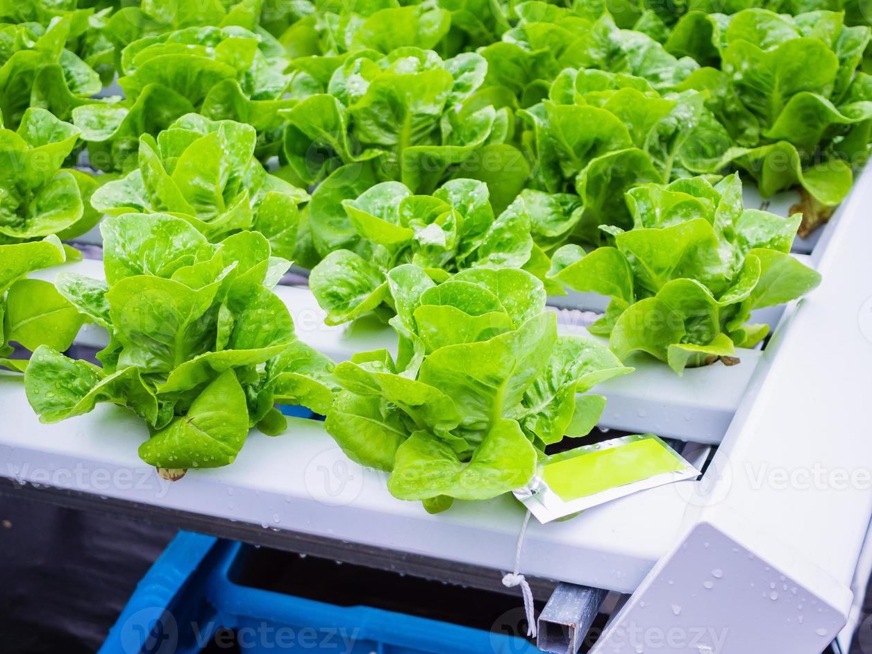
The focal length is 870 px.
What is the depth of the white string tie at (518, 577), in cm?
57.9
